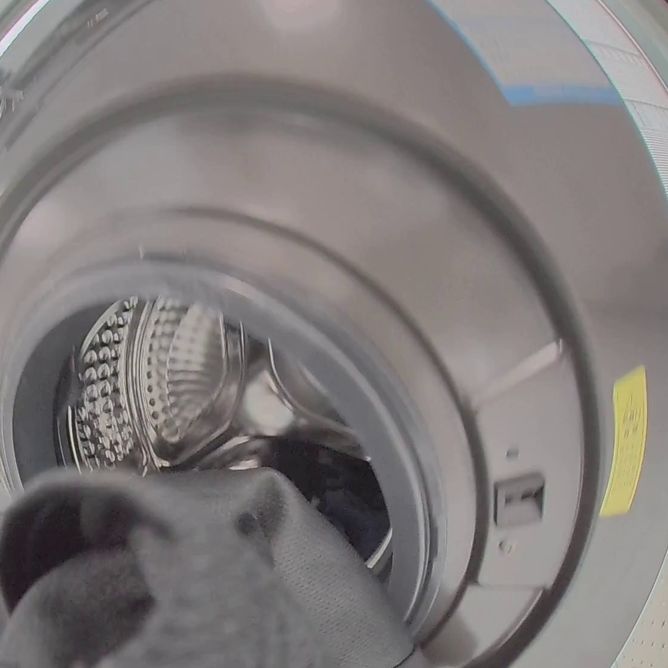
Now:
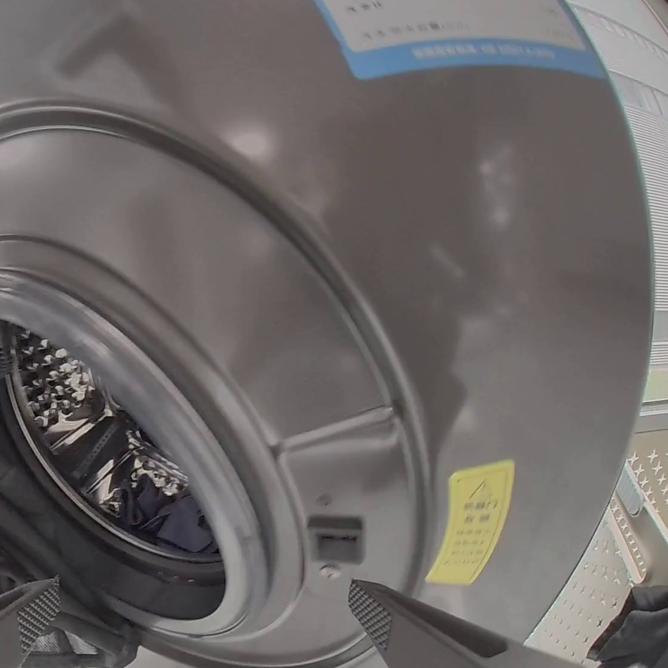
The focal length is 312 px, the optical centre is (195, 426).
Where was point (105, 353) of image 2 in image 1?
[294, 319]
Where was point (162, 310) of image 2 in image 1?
[361, 274]
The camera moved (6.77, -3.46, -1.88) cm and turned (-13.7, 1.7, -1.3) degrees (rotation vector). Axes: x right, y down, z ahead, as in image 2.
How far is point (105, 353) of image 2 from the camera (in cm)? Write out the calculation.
Match in image 1: (294, 319)
Lens distortion: small
Without the rotation = (294, 319) rotated by (13.7, -1.7, 1.3) degrees = (299, 230)
Parallax in x = 299 - 105 = 194 px
Pixels from centre = 299 - 195 = 104 px
Depth = (focal length × move right - pixels from centre × move ahead) / parallax = (312 × 6.77 - 104 × (-1.88)) / 194 = (2112.24 - (-195.52)) / 194 = 2307.76 / 194 = 11.9 cm
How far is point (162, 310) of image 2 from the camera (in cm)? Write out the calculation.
Match in image 1: (361, 274)
Lens distortion: too large to triangulate
Depth ≈ 10.0 cm
